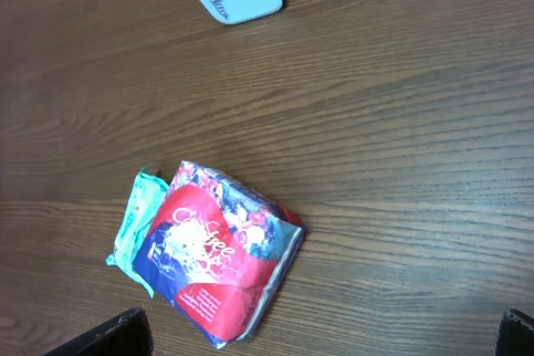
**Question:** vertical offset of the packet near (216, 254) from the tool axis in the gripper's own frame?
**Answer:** Shift 96 mm down.

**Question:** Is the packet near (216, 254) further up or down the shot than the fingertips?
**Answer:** In the shot, the packet near (216, 254) appears further up.

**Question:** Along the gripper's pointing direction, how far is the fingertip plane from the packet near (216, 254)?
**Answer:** Still 179 mm.

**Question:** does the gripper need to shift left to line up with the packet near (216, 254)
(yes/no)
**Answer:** yes

